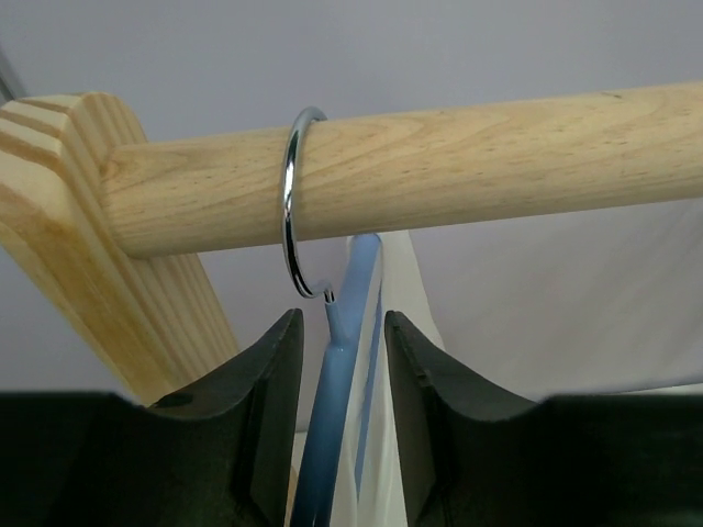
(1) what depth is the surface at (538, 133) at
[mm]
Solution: That's 94 mm.
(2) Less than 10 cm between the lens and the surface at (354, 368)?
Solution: No.
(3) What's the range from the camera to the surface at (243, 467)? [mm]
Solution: 67 mm from the camera.
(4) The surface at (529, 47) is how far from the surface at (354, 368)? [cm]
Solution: Roughly 27.4 cm.
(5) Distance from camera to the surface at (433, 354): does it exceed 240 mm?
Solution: No.
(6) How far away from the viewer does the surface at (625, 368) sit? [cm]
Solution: 60.3 cm or so.
